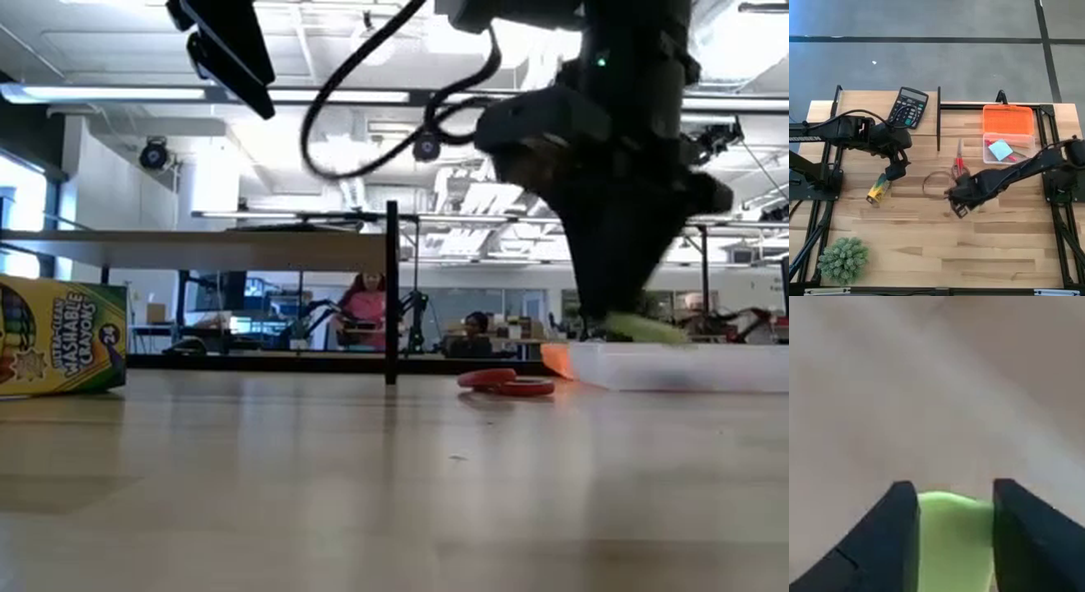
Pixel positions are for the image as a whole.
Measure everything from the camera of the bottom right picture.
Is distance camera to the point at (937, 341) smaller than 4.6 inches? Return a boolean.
false

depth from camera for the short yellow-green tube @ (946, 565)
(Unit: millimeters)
Approximately 113 millimeters.

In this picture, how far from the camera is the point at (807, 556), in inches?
It's roughly 6.6 inches from the lens.

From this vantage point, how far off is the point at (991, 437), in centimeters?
Depth: 15.7 centimeters.

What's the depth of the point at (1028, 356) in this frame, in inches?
Roughly 5.9 inches.

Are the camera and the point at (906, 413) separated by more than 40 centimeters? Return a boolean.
false

